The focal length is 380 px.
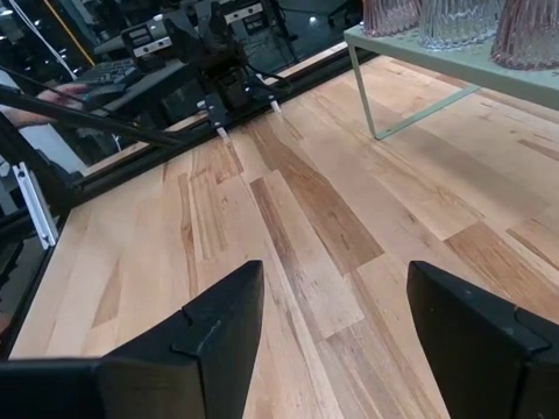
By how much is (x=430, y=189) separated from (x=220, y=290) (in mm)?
328

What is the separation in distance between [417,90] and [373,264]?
33.4cm

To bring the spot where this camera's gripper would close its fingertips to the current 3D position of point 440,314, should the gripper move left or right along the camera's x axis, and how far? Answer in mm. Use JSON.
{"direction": "right", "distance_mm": 18}

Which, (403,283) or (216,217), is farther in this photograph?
(216,217)

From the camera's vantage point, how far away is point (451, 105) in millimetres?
471

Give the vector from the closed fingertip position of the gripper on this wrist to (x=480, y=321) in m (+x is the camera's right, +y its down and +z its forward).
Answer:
(0.019, 0.002, -0.040)

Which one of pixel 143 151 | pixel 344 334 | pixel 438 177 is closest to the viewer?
pixel 344 334

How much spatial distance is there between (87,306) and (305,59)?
66.4cm

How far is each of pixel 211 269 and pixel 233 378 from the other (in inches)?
13.43

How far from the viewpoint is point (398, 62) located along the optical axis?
64.9 cm

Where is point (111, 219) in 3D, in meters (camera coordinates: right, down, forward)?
(-0.267, 0.016, 0.618)

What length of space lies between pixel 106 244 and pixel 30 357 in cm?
17.6

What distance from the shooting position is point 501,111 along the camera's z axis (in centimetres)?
41.6

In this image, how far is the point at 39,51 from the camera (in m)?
2.231

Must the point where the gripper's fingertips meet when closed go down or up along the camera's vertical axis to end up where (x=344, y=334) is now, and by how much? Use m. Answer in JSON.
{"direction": "down", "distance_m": 0.076}

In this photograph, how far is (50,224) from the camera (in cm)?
65.6

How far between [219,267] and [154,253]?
120 millimetres

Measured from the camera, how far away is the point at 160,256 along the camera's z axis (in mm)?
471

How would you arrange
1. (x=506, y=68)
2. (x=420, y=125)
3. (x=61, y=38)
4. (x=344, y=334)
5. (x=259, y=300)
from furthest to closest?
(x=61, y=38) → (x=420, y=125) → (x=344, y=334) → (x=506, y=68) → (x=259, y=300)

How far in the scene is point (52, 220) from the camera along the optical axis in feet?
2.325

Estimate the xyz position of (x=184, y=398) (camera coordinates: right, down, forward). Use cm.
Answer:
(-1.3, 2.6, 5.3)

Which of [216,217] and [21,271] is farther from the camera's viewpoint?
[21,271]

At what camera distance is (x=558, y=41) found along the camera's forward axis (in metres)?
0.189

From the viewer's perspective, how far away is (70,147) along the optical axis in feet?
6.337

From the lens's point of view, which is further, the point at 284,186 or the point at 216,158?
the point at 216,158

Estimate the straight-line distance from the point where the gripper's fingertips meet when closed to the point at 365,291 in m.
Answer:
0.208

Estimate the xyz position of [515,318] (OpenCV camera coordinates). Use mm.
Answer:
(44, 20, 67)
